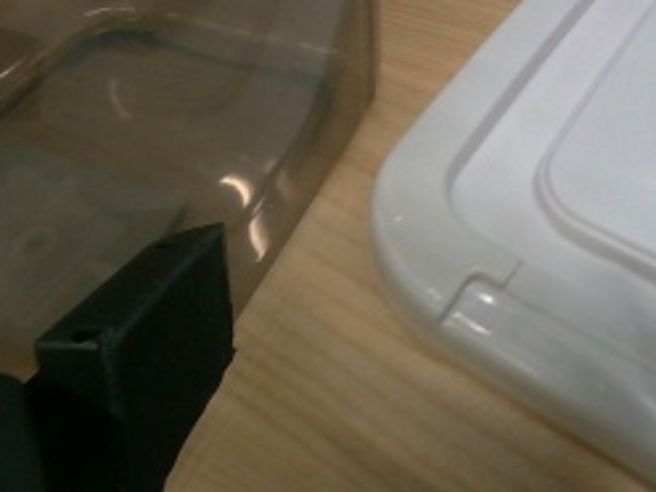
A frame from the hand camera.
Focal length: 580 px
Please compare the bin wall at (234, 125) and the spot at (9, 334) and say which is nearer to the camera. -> Looks like the spot at (9, 334).
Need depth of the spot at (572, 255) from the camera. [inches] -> About 5.0 in from the camera.
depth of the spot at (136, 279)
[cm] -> Roughly 7.8 cm.
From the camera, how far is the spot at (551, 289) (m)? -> Depth: 0.119 m.
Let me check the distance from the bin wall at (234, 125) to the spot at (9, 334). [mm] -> It's about 82 mm.
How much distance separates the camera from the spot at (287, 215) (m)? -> It's about 0.157 m away.
